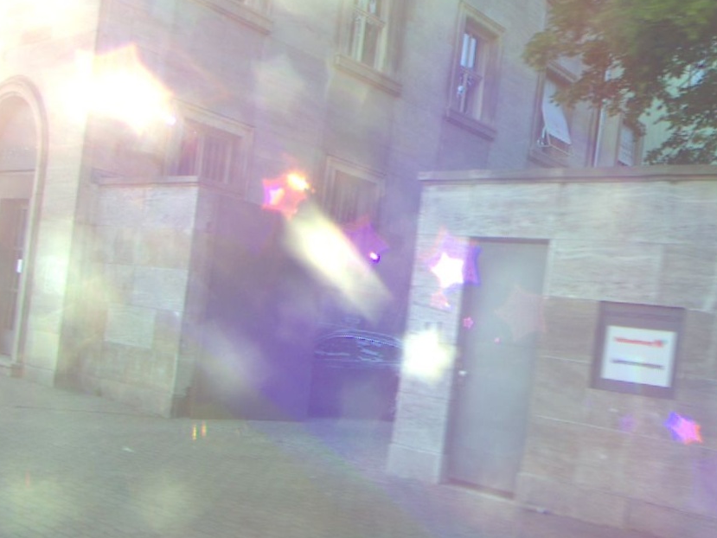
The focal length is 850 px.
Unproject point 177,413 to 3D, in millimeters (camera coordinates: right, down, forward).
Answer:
(-2384, 1916, 12114)

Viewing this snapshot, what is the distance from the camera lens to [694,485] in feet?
21.8

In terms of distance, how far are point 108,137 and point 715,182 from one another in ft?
32.6

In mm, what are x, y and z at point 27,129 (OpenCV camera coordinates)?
(-5333, -2152, 15850)

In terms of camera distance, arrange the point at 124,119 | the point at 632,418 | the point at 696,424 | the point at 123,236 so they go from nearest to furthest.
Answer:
1. the point at 696,424
2. the point at 632,418
3. the point at 123,236
4. the point at 124,119

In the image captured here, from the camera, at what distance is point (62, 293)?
1385 cm

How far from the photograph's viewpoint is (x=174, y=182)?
12649 millimetres

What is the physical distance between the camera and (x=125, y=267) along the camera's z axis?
1330 centimetres

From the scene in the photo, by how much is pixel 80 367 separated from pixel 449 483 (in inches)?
288

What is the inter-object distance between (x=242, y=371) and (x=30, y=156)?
5.58 metres

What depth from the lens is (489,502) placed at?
7.88m

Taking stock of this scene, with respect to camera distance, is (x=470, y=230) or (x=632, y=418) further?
(x=470, y=230)

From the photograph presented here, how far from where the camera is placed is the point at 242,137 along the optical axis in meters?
15.8

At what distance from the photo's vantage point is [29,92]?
1522 cm

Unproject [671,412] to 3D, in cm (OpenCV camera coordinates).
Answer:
(266, 116, 690)

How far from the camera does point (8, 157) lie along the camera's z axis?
16.2 meters

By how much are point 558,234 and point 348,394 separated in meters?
7.28

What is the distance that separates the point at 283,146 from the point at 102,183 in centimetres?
361

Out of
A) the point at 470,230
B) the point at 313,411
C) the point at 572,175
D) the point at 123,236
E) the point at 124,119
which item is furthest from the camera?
the point at 313,411

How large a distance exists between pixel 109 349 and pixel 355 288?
5570 millimetres

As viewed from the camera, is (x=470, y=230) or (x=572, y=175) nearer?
(x=572, y=175)

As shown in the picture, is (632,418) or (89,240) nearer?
(632,418)

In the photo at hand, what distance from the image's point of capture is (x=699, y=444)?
6.64 metres
